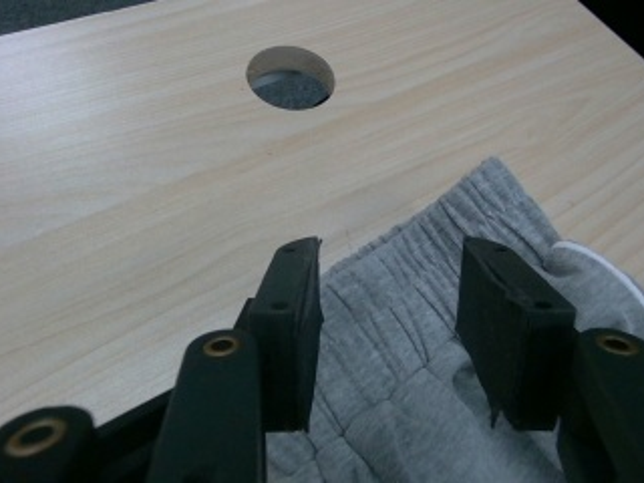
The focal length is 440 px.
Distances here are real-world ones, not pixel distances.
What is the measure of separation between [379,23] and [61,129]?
0.197 meters

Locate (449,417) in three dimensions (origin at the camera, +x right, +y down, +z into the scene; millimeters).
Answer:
(52, 72, 173)

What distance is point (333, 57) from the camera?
0.264 meters

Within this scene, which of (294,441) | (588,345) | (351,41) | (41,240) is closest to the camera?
(588,345)

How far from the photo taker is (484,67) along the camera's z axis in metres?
0.280

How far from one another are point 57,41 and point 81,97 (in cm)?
4.2

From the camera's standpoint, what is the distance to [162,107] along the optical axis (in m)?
0.231

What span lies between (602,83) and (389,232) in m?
0.211

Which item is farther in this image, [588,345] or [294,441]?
[294,441]

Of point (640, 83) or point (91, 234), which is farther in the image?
point (640, 83)

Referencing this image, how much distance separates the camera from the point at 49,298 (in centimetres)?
18.2

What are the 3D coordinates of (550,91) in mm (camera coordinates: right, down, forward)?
(152, -100, 279)

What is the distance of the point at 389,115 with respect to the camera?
0.819 feet

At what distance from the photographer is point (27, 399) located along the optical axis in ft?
0.544

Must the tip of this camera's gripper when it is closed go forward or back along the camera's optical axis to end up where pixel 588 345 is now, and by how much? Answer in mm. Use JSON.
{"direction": "back", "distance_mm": 46}

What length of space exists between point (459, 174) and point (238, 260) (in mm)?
129

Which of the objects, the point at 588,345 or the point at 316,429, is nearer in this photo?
the point at 588,345

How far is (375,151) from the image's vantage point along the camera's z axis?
0.236 meters

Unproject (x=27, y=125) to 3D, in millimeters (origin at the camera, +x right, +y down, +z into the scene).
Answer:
(-138, -54, 216)

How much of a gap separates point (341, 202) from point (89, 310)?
0.119m

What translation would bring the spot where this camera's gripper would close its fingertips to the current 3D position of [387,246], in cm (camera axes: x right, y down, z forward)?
(1.2, -0.5, 9.1)

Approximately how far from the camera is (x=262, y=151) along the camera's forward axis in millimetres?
227

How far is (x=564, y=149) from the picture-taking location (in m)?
0.257

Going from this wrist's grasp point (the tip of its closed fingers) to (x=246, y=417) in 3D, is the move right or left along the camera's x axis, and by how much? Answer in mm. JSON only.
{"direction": "left", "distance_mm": 28}

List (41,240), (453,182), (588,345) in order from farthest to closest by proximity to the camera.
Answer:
(453,182)
(41,240)
(588,345)

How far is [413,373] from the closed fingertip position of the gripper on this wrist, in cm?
8.5

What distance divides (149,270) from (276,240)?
5.6cm
